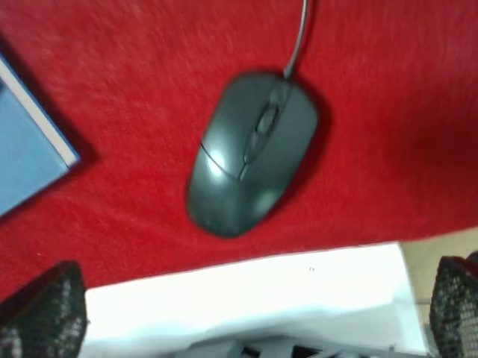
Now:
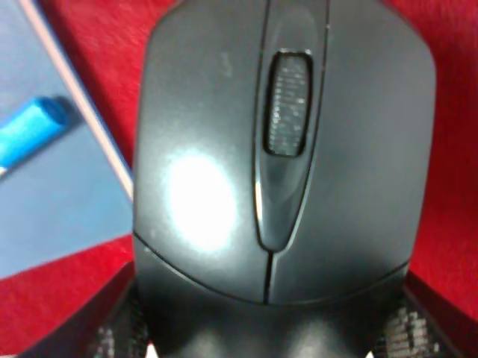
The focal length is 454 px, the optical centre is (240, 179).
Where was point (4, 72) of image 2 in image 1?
out of view
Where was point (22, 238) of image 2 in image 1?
out of view
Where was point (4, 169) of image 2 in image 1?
out of view
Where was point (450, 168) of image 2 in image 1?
[333, 78]
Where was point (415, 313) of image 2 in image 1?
on the gripper
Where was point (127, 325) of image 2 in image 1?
on the gripper
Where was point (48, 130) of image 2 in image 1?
out of view
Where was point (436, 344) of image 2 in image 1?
on the gripper
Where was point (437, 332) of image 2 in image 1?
on the gripper
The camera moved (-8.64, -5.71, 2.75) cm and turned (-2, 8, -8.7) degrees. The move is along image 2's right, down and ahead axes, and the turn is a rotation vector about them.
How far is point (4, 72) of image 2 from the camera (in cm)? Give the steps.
In image 1: out of view, so can't triangulate
Estimated depth ≈ 22.0 cm
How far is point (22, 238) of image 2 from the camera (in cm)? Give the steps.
In image 1: out of view, so can't triangulate
Estimated depth ≈ 25.5 cm
